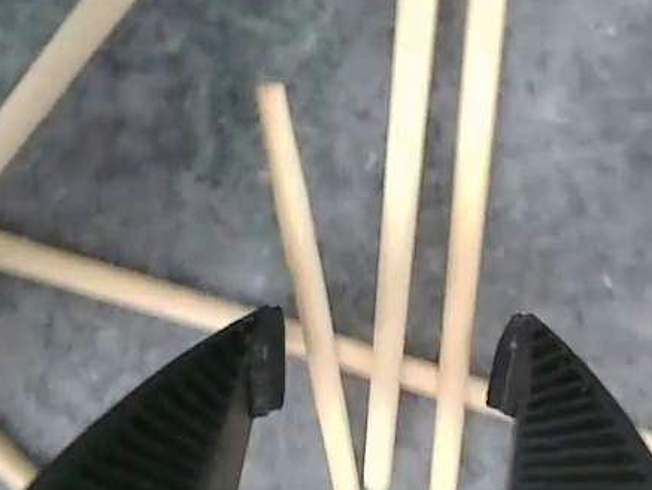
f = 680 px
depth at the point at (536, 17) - 113 millimeters
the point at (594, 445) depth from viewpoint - 94 millimeters
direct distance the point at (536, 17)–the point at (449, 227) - 41 millimeters
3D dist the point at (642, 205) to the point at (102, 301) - 106 millimeters
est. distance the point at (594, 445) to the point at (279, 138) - 71 millimeters
